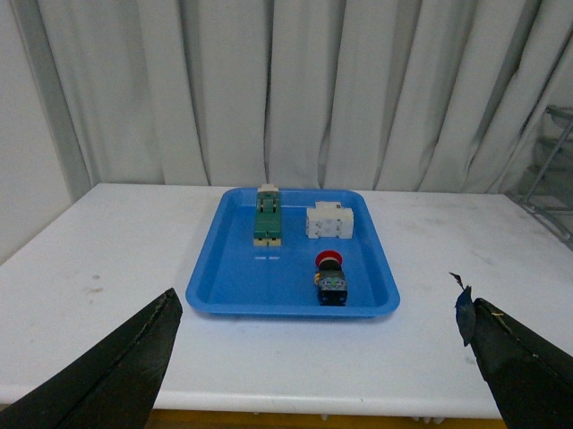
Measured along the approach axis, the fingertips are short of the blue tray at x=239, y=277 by 12.8 inches.
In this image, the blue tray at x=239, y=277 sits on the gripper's left.
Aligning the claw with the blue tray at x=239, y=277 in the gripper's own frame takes 3.0 inches to the left and 10.2 inches down.
